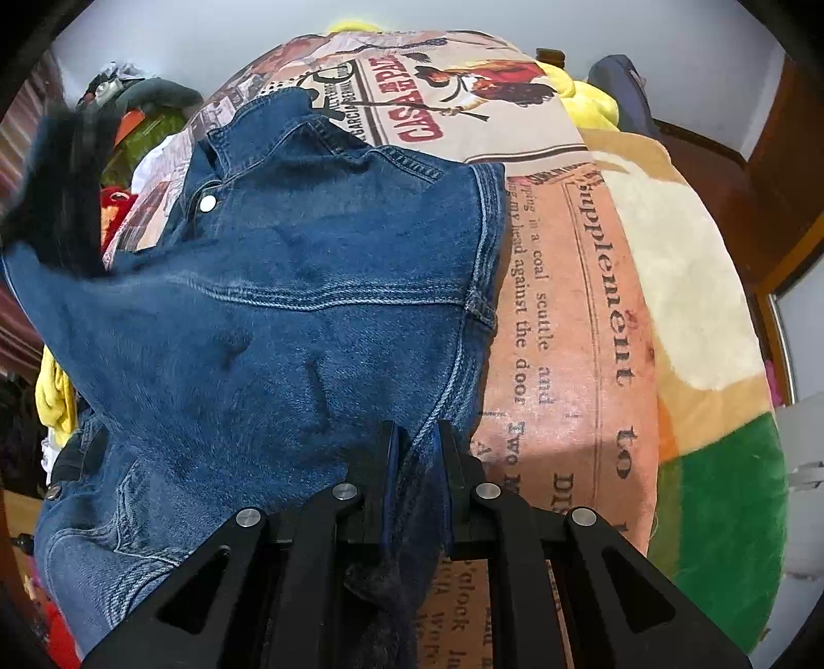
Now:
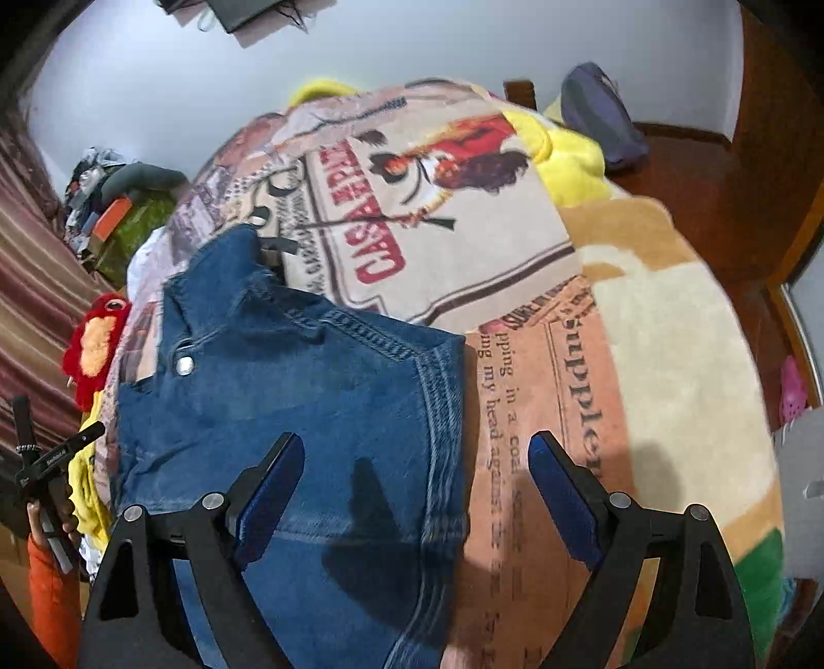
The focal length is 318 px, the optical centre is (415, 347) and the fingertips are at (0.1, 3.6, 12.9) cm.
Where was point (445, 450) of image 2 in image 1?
[493, 230]
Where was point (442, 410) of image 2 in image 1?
[492, 200]
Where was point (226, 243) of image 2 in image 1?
[277, 98]
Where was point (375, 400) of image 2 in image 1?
[425, 199]
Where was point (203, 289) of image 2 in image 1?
[245, 135]
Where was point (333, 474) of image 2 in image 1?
[376, 256]
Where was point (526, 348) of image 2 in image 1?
[546, 196]
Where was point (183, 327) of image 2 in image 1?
[212, 173]
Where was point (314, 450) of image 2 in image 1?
[357, 241]
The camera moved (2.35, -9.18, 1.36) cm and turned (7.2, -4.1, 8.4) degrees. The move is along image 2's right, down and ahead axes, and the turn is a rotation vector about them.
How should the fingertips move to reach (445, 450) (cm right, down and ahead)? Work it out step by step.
Same point in image 1: (493, 230)
Lens distortion: small
With the camera's turn undone = (493, 230) rotated by (-7.2, 4.1, -8.4) degrees = (499, 260)
Parallax in y = 260 - 450 = -190 px
Pixels from centre = 260 - 347 = -87 px
Depth = (focal length * move down - pixels from centre * move ahead) / parallax = (318 * (-9.18) - (-87) * 1.36) / (-190) = (-2919.24 - (-118.32)) / (-190) = -2800.92 / (-190) = 14.7 cm
Right of the camera ~ 1.5 cm
Down from the camera ~ 5.0 cm
Offset = (right, down, depth) - fingertips = (1.5, 5.0, 14.7) - (0.1, 3.6, 12.9) = (1.4, 1.4, 1.8) cm
Would the fingertips close on that exact spot? maybe
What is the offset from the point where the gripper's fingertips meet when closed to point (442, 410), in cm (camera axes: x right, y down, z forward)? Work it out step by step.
Same point in image 1: (492, 200)
Lens distortion: too large to triangulate
Estimated depth ~ 15.8 cm
Right of the camera = (x - centre x) * depth / focal length = (442 - 415) * 15.8 / 318 = 1.3 cm
Down from the camera = (y - centre y) * depth / focal length = (410 - 347) * 15.8 / 318 = 3.1 cm
Offset = (right, down, depth) - fingertips = (1.3, 3.1, 15.8) - (0.1, 3.6, 12.9) = (1.2, -0.5, 2.9) cm
Would the fingertips close on that exact spot? no
